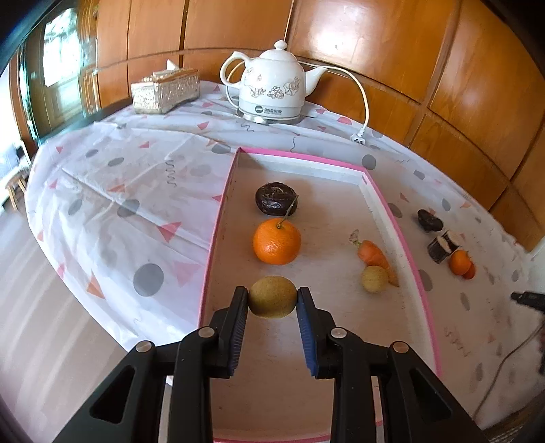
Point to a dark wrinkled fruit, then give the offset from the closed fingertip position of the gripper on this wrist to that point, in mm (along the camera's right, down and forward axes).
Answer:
[277, 198], offset (6, -73, 77)

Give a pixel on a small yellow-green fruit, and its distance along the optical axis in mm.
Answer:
[374,279], 168 mm

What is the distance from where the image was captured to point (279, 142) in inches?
13.10

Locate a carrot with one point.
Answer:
(375,255)

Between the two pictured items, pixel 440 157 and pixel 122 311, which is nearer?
pixel 122 311

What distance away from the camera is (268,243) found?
165mm

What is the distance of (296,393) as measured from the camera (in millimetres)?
118

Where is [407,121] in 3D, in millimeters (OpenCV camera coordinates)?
(353, -299, 392)

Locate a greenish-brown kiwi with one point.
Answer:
(271, 297)

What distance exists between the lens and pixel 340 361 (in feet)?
0.209

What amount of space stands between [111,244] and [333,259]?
22.7cm

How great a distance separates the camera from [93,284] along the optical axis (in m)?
0.155

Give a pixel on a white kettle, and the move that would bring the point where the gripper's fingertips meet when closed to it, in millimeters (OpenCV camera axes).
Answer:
(273, 89), offset (4, -331, 212)

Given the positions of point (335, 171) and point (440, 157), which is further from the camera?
point (440, 157)

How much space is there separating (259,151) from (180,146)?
0.464ft

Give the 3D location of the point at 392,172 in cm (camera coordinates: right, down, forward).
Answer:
(23.7, -12.6, 34.5)

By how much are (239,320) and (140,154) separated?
330mm

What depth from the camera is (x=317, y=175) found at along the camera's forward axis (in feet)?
0.933

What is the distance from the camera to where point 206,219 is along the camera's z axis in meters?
0.209

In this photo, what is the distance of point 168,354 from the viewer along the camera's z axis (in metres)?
0.066

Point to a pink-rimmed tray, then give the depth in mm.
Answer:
(221, 219), 184 mm

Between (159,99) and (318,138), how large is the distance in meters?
0.387

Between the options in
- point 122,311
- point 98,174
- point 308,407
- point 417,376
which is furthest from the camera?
point 98,174
